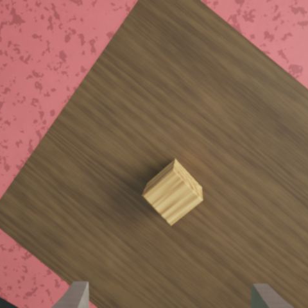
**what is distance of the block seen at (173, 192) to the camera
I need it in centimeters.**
24.7 cm

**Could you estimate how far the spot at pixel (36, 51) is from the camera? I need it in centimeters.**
27.1 cm

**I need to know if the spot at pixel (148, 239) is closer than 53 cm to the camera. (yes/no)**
yes

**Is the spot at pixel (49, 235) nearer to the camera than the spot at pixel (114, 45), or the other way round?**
the spot at pixel (114, 45)

